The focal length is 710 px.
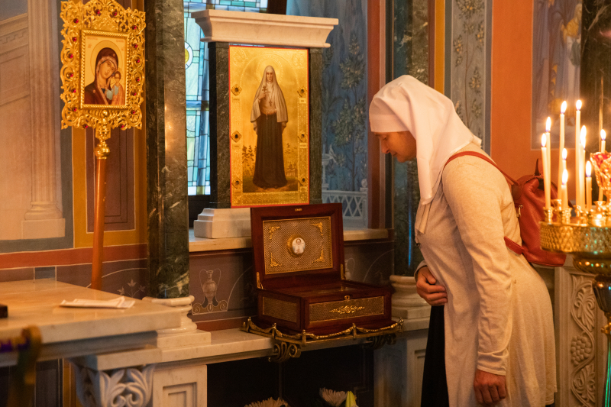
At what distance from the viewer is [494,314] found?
2592 millimetres

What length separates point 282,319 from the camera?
3.75 meters

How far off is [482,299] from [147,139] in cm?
193

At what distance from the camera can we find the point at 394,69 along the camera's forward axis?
4.52 m

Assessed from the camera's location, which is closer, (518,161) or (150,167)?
(150,167)

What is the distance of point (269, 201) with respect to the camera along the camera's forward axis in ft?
14.5

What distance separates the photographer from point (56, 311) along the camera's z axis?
2.61m

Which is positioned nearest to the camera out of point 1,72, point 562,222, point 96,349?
point 562,222

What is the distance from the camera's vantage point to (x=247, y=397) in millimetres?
4188

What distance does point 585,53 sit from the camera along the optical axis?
152 inches

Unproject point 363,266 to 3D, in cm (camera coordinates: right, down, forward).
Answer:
(38, 42, 467)

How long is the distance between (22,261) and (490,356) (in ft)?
7.45

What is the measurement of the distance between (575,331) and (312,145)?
6.28 feet

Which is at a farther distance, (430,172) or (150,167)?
(150,167)

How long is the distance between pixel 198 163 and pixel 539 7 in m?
2.47

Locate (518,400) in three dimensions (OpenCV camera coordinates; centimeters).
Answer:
(81, 75, 272)

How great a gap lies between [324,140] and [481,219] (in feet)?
8.87

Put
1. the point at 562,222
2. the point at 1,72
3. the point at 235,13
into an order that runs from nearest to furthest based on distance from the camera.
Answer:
the point at 562,222 < the point at 1,72 < the point at 235,13

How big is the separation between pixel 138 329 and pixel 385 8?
115 inches

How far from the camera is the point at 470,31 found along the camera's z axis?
4809 mm

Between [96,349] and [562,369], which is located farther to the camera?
[562,369]

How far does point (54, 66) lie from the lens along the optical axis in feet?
11.8

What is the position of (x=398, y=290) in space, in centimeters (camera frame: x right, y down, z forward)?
(59, 56, 456)
